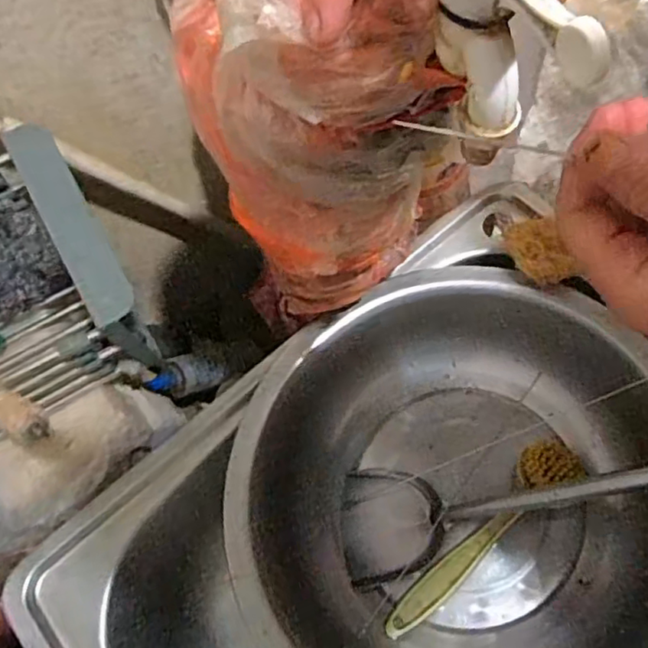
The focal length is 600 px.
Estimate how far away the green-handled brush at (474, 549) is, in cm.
50.7
